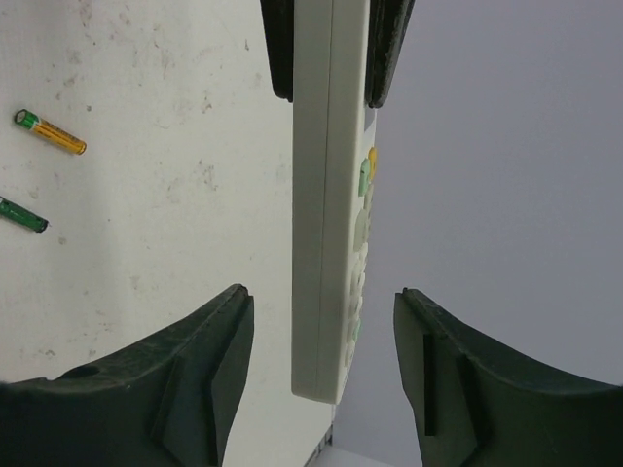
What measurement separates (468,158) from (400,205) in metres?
0.140

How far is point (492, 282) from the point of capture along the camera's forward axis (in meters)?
0.687

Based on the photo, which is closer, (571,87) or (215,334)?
(215,334)

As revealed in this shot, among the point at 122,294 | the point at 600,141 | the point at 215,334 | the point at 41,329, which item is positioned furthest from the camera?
the point at 600,141

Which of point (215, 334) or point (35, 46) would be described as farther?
point (35, 46)

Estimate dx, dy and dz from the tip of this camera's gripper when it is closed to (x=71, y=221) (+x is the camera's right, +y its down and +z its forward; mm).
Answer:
(-171, -26, 151)

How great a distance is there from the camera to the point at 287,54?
111mm

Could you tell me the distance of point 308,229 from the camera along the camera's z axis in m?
0.128

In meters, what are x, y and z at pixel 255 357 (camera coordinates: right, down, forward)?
(-0.071, 0.159, 0.546)

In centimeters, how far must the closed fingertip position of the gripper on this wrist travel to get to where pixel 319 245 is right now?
2.5

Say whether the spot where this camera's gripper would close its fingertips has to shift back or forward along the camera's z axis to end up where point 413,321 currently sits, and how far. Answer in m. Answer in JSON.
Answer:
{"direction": "back", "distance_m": 0.044}

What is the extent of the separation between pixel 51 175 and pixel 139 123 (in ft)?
0.280

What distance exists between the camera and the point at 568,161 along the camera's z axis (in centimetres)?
60.5

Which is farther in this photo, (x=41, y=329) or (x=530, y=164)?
(x=530, y=164)

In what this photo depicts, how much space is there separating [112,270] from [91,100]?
127 mm

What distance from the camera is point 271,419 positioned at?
0.606 meters

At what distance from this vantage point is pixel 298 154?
119mm

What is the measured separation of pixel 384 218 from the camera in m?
0.760

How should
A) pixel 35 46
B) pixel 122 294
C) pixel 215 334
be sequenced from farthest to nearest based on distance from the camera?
pixel 122 294, pixel 35 46, pixel 215 334

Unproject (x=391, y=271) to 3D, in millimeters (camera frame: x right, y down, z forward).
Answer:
(148, 71, 770)

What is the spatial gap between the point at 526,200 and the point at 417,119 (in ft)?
0.722

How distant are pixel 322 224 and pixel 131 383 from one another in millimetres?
78

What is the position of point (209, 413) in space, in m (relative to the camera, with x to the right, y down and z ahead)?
(-0.021, 0.038, 0.089)

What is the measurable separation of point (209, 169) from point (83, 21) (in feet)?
0.547

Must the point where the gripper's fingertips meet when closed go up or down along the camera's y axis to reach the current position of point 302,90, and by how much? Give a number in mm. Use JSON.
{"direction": "up", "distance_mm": 55}

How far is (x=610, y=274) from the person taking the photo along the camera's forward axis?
60.1cm

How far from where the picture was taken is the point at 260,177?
513 millimetres
